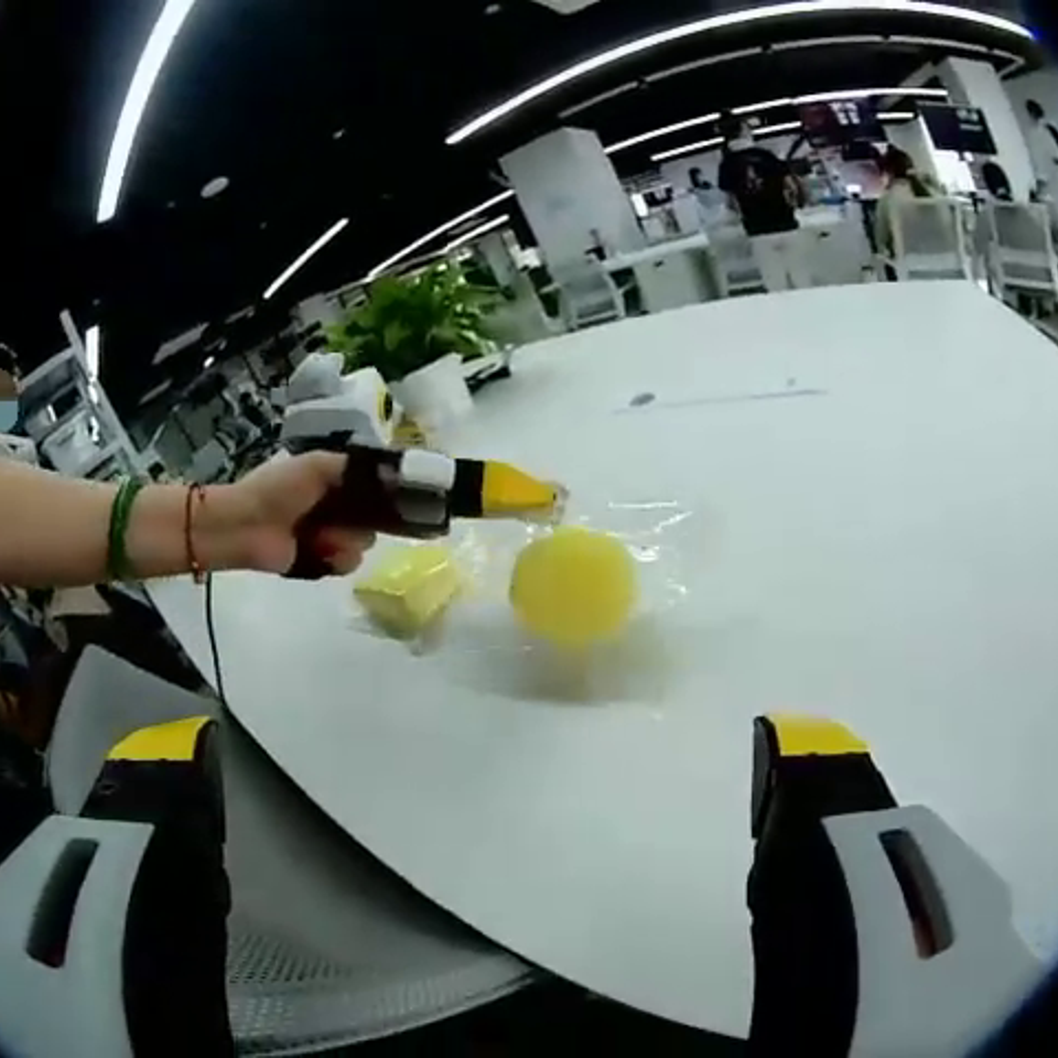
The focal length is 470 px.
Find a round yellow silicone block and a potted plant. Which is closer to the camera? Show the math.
Round yellow silicone block: at (574, 578), depth ≈ 27.4 cm
Potted plant: at (417, 325), depth ≈ 80.1 cm
Compare the depths: 27.4 < 80.1
Answer: round yellow silicone block
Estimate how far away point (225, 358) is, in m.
4.712
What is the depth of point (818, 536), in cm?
27.2
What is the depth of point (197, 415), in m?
4.743
